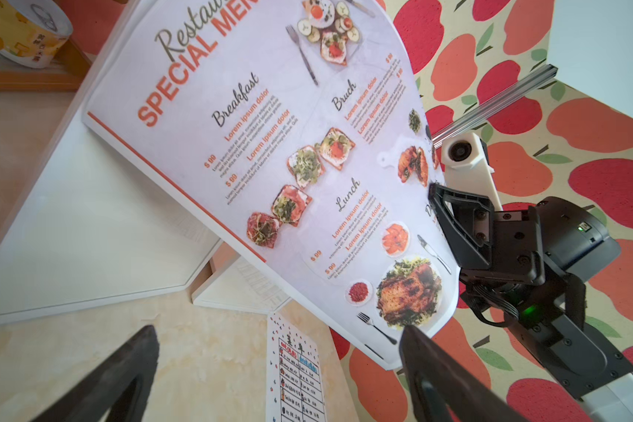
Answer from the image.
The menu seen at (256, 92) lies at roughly 153 millimeters from the camera.
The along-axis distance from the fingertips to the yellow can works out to 281 millimeters.
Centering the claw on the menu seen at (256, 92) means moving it 15 millimeters left and 73 millimeters up.
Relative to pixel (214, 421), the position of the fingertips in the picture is higher.
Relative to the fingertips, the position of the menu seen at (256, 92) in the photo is higher.
